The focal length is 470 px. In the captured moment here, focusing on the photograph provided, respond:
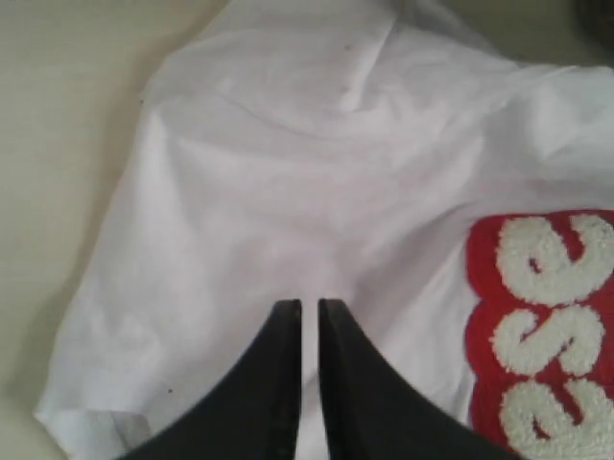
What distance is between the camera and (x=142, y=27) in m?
0.22

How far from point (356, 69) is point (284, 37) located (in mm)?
36

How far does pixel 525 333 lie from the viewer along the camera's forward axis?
203 mm

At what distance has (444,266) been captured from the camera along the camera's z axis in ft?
0.68

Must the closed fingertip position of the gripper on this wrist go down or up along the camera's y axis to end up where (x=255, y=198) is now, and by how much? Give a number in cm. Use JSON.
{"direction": "up", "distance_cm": 3.6}

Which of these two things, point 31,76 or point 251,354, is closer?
point 251,354

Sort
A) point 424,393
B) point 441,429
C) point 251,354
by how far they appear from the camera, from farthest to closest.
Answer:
point 424,393 → point 251,354 → point 441,429

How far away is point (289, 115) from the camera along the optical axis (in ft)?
0.70

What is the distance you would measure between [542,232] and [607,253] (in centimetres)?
2.7

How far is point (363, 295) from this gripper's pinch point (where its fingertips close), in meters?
0.09

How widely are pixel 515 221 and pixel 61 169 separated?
20.4cm

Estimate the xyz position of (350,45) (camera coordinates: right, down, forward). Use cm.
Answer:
(2.1, -7.4, 21.5)

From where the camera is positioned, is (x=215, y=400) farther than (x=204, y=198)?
No

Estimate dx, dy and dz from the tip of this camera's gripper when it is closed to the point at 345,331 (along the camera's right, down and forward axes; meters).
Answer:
(0.007, -0.007, -0.022)

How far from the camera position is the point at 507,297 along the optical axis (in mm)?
204

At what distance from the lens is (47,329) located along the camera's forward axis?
0.21m

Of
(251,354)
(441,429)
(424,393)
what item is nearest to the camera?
(441,429)

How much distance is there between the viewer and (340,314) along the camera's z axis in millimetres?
105

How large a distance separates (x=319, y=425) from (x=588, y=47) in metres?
0.20

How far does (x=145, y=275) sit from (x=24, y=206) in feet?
0.21

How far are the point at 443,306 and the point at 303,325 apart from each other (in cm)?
12.4

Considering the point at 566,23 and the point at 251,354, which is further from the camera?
the point at 566,23

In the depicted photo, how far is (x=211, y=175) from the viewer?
215mm

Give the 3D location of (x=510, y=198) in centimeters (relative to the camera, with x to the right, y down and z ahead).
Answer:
(9.0, -0.4, 20.7)

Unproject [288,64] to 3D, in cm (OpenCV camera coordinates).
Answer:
(-0.8, -6.6, 21.6)

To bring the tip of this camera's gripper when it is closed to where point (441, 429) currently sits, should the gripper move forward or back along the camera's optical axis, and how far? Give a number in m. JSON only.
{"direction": "back", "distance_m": 0.054}

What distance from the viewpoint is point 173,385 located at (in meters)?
0.21
